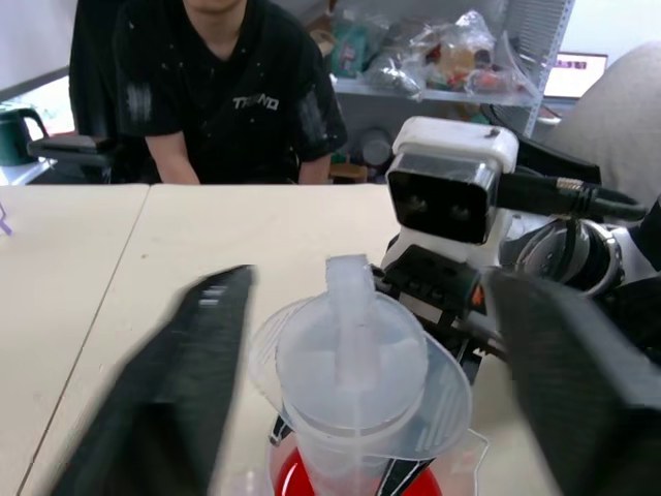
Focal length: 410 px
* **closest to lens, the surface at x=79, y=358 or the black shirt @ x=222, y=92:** the surface at x=79, y=358
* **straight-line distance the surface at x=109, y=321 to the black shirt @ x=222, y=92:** 65 cm
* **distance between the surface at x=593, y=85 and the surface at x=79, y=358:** 103 cm
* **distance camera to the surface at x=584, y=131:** 82 cm
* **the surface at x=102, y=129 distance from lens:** 99 cm
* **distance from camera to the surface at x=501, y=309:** 9 cm
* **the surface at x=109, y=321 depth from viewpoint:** 37 cm
